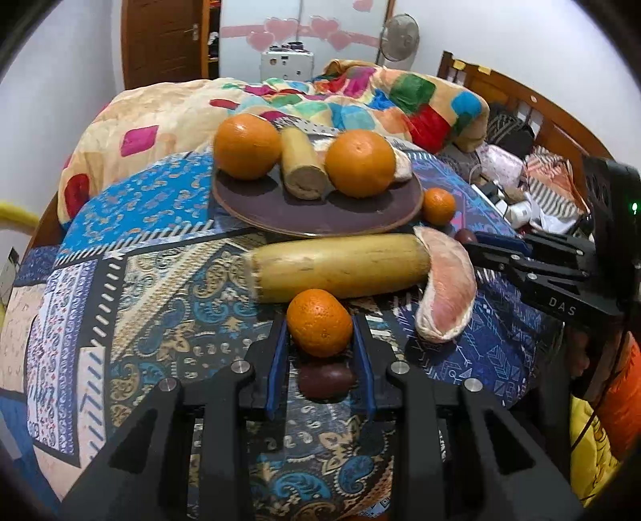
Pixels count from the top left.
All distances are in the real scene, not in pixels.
Question: What is the direct line distance between point (310,168) and point (241,99)? Reply in plain English.
Answer: About 61.0 centimetres apart.

Question: How distant is point (345,302) from point (485,171)? Reply in plain English.
Answer: It comes to 96.1 centimetres.

Question: What depth does the camera see point (485,171) at? Reply in plain English.
Answer: About 76.9 centimetres.

Question: How much extra depth does point (241,99) have over point (310,168)? Reply in plain English.
Answer: Around 40.3 centimetres deeper.

Question: From this vantage point, how far off is point (345,302)? Reply in plain English.
Answer: Somewhere near 14.9 centimetres.

Question: Compute the depth of point (124,172) in camera coordinates. Reply in plain English.
Answer: Somewhere near 36.3 centimetres.

Question: Looking at this photo, is point (438,388) or point (293,388) farther from where the picture was taken? Reply in plain English.
Answer: point (293,388)

